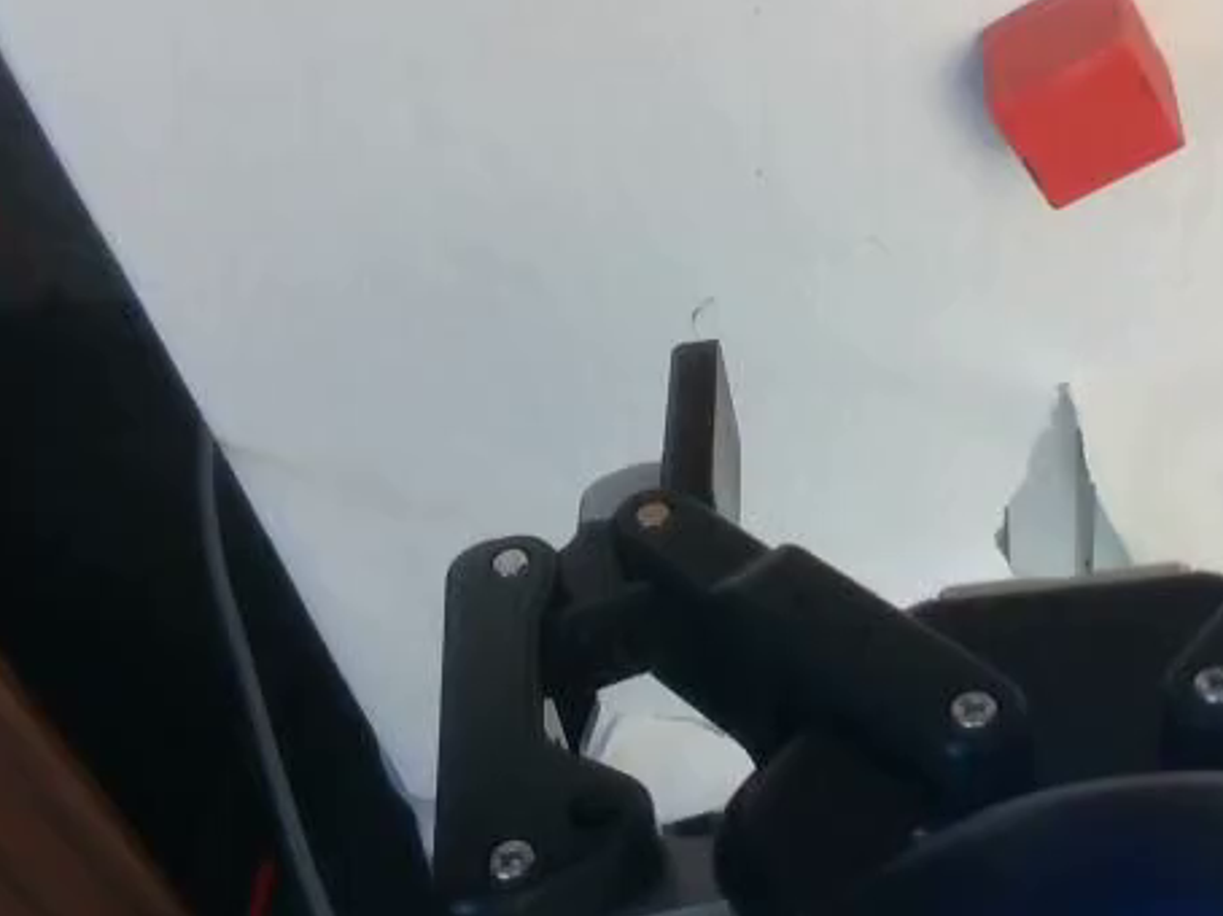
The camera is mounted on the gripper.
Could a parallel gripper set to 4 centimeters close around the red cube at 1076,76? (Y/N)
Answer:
N
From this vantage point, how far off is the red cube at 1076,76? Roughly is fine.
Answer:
52 centimeters.
